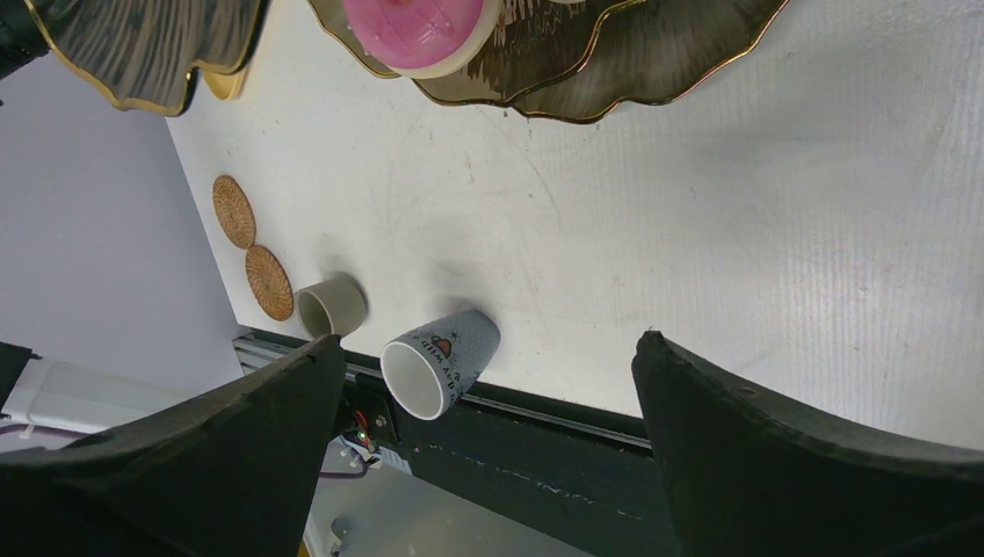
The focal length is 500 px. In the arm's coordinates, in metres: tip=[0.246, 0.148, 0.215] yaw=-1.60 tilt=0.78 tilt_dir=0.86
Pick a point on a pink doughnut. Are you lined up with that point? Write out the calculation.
Pink doughnut: pixel (421, 35)
Going straight down, the gripper lands at: (700, 199)
Offset right in the image: about -0.069 m
Offset up in the image: about 0.086 m
Image right, in the arm's axes = (cos(yaw), sin(yaw)) = (cos(-1.60), sin(-1.60)) = (-0.029, -1.000)
Image up, in the arm's axes = (-sin(yaw), cos(yaw)) = (1.000, -0.029)
Move = offset right * image right + offset up * image up = -0.069 * (-0.029, -1.000) + 0.086 * (1.000, -0.029) = (0.088, 0.067) m
New position = tip + move = (0.246, 0.148) + (0.088, 0.067) = (0.334, 0.215) m
Length of the move = sqrt(0.088^2 + 0.067^2) = 0.111 m
Lined up (within 0.02 m)? 0.111 >= 0.02, so no
